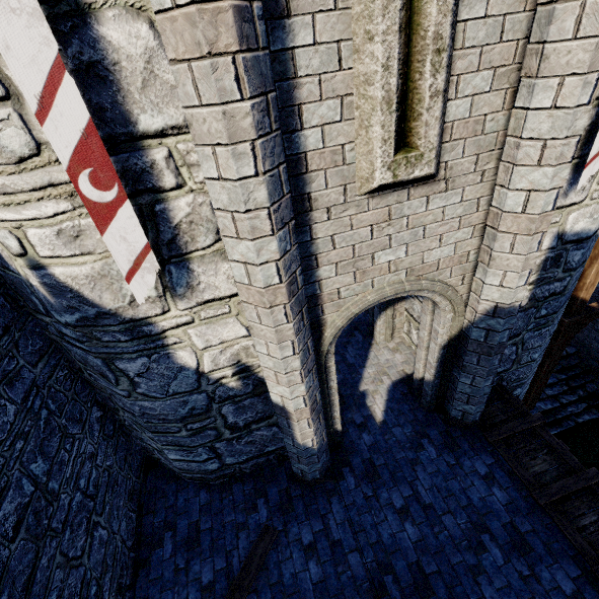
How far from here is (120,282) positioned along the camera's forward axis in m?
3.17

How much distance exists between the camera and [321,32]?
95.3 inches

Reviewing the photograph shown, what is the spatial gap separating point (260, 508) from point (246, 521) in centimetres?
27

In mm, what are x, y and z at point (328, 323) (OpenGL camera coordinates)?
(378, -307, -4166)

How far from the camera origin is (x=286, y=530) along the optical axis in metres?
5.04

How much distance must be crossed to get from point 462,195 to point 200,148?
286 centimetres

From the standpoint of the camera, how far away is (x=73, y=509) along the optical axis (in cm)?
402

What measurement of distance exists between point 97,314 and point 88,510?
2819 millimetres

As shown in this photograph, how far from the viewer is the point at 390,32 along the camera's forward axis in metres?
2.42

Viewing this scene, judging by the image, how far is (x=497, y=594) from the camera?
4.19 meters

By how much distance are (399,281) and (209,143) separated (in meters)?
2.76

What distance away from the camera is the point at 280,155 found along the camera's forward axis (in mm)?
2499

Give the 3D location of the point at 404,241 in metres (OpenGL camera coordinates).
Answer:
(1.23, 0.68, -3.77)

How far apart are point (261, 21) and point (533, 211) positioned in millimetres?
3102

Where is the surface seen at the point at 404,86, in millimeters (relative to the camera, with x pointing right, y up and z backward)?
(903, 1825, -2734)

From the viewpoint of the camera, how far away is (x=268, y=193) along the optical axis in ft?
8.10

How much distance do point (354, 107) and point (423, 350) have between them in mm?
4215

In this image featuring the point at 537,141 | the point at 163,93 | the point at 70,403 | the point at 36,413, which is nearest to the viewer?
the point at 163,93

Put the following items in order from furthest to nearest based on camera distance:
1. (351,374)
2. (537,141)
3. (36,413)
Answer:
(351,374), (36,413), (537,141)

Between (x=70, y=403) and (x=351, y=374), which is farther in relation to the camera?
(x=351, y=374)

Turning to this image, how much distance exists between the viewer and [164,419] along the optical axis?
4534 mm

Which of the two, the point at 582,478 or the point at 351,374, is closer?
the point at 582,478

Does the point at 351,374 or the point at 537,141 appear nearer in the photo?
the point at 537,141
